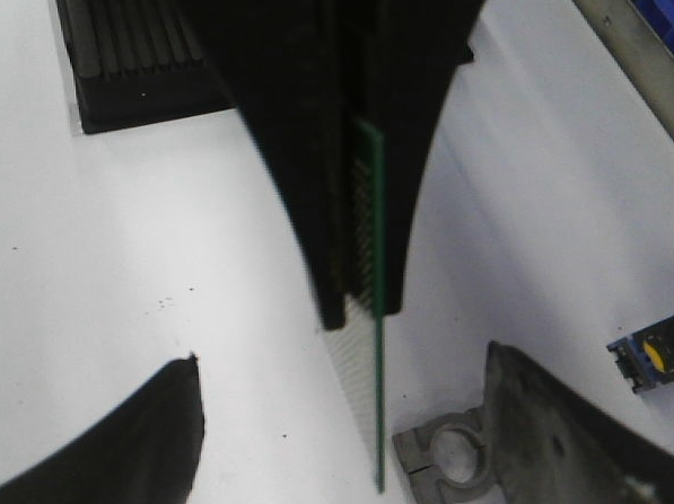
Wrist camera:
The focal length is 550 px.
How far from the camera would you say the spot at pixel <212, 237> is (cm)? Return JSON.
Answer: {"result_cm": 32}
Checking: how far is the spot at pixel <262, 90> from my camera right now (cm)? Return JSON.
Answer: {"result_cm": 8}
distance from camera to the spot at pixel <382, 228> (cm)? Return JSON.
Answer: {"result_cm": 10}
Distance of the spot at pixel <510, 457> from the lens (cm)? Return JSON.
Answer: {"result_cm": 10}
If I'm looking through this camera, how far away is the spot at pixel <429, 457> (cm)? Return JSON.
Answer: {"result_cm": 27}
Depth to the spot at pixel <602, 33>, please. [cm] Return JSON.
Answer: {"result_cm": 43}
